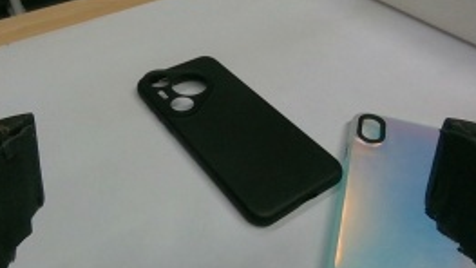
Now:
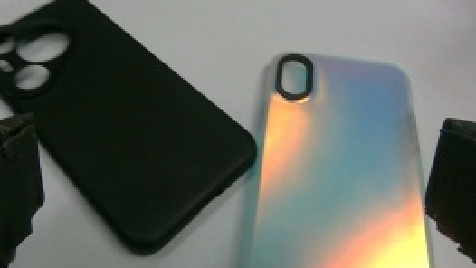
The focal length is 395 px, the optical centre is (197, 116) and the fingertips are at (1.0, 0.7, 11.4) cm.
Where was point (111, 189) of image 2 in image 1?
[238, 180]
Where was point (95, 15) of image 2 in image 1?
[224, 71]
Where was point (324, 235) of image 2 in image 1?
[393, 233]
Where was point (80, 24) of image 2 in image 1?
[214, 75]
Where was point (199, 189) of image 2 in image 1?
[299, 190]
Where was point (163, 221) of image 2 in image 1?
[275, 205]
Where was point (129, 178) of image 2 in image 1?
[250, 175]
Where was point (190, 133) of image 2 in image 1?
[294, 153]
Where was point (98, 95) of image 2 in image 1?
[229, 121]
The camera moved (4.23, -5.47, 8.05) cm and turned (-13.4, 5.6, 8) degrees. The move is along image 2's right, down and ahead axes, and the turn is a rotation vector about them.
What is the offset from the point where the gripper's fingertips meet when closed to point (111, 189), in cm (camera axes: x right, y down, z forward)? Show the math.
Same point in image 1: (238, 180)
Lens distortion: small
Without the rotation = (238, 180) rotated by (13.4, -5.6, -8) degrees = (201, 84)
Disparity in y = 84 - 189 = -105 px
Pixels from centre = 84 - 116 = -32 px
Depth = (focal length × move down - pixels from centre × move ahead) / disparity = (395 × (-5.47) - (-32) × 8.05) / (-105) = (-2160.65 - (-257.6)) / (-105) = -1903.05 / (-105) = 18.1 cm
Right of the camera = (x - centre x) × depth / focal length = (111 - 197) × 18.1 / 395 = -3.9 cm
Down from the camera = (y - centre y) × depth / focal length = (189 - 116) × 18.1 / 395 = 3.3 cm
Offset = (right, down, depth) - fingertips = (-3.9, 3.3, 18.1) - (1.0, 0.7, 11.4) = (-4.9, 2.6, 6.7) cm
Between the fingers? no
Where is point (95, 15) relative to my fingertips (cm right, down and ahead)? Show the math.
Same point in image 1: (224, 71)
Lens distortion: small
Without the rotation = (224, 71) rotated by (13.4, -5.6, -8) degrees = (172, -27)
Disparity in x = 172 - 95 = 77 px
Pixels from centre = 172 - 197 = -25 px
Depth = (focal length × move right - pixels from centre × move ahead) / disparity = (395 × 4.23 - (-25) × 8.05) / 77 = (1670.85 - (-201.25)) / 77 = 1872.1 / 77 = 24.3 cm
Right of the camera = (x - centre x) × depth / focal length = (95 - 197) × 24.3 / 395 = -6.3 cm
Down from the camera = (y - centre y) × depth / focal length = (15 - 116) × 24.3 / 395 = -6.2 cm
Offset = (right, down, depth) - fingertips = (-6.3, -6.2, 24.3) - (1.0, 0.7, 11.4) = (-7.3, -6.9, 12.9) cm
Between the fingers? no
